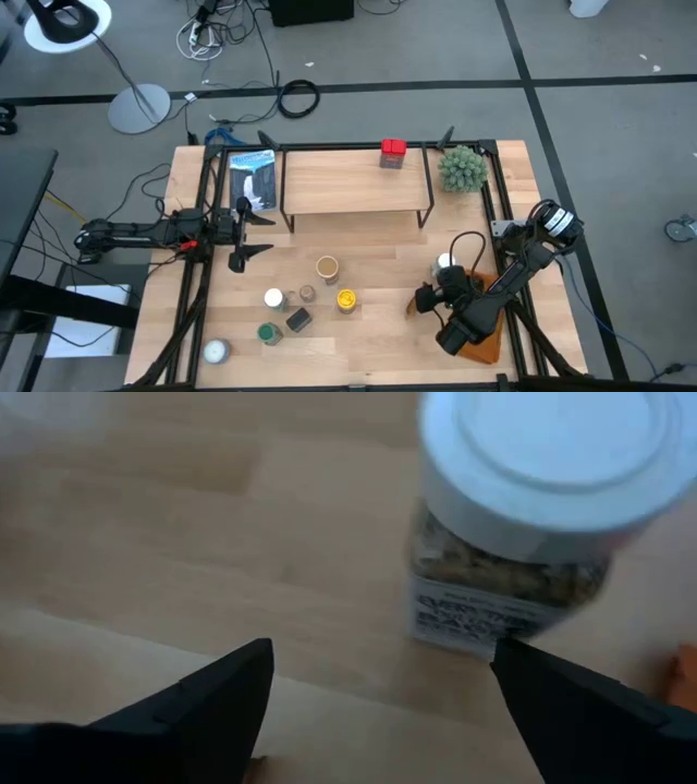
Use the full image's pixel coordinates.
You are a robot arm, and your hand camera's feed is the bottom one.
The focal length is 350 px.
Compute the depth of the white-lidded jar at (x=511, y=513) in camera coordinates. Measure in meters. about 0.060 meters
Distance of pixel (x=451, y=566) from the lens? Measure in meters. about 0.084 meters
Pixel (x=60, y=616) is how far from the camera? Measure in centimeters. about 18.4 centimeters
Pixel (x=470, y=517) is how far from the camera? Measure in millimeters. about 65 millimeters
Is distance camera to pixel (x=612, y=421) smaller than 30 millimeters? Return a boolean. false
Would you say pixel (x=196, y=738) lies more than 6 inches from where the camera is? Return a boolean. false
